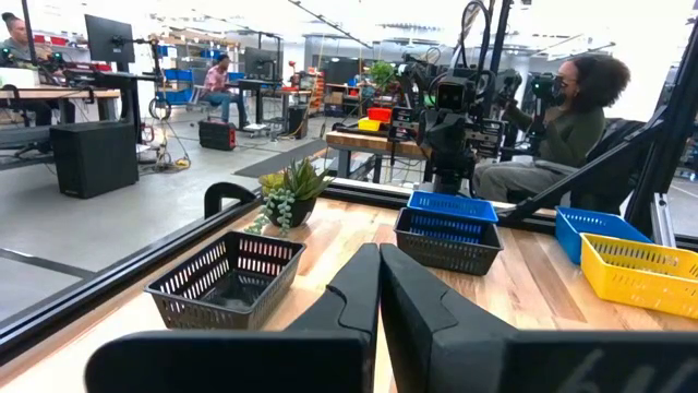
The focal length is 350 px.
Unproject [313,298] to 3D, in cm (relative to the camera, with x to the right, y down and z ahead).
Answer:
(-4.5, 11.8, 42.1)

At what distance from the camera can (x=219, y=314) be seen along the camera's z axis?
12.44 inches

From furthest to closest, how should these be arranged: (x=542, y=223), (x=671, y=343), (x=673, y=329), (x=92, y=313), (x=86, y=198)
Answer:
(x=86, y=198)
(x=542, y=223)
(x=673, y=329)
(x=92, y=313)
(x=671, y=343)

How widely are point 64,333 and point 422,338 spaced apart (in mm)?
385

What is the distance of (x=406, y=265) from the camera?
0.086 metres

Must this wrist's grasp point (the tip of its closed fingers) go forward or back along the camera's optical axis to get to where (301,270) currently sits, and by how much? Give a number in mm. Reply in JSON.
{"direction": "forward", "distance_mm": 373}

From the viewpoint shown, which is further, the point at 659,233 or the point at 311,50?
the point at 311,50

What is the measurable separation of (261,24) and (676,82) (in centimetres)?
440.1

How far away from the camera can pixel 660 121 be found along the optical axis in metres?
0.616

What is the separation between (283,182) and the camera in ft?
1.984

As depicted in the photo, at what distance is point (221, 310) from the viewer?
1.021 feet

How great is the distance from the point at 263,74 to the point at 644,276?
14.528ft

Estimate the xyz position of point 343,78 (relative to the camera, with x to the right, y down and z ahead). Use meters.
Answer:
(-0.101, -1.461, 4.250)

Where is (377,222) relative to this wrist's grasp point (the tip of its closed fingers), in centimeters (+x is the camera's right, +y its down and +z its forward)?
(4.1, 2.5, 58.0)

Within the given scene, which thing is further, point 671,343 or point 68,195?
point 68,195

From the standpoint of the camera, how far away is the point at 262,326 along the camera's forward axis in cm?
36.1

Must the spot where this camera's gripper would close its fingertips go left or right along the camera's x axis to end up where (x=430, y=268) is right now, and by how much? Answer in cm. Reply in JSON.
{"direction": "right", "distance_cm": 10.6}

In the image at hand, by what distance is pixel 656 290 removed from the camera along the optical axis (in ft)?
1.469

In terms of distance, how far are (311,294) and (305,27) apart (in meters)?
4.301

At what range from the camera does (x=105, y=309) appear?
0.355 m

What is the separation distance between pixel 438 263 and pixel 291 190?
0.265 m

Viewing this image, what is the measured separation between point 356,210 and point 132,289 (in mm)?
438

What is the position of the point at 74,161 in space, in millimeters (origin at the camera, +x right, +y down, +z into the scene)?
(-1967, -273, 2484)

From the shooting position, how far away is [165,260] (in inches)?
18.06

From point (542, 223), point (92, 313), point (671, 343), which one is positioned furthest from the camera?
point (542, 223)

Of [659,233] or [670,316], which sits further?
[659,233]

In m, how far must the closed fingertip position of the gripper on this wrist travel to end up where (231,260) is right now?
0.393
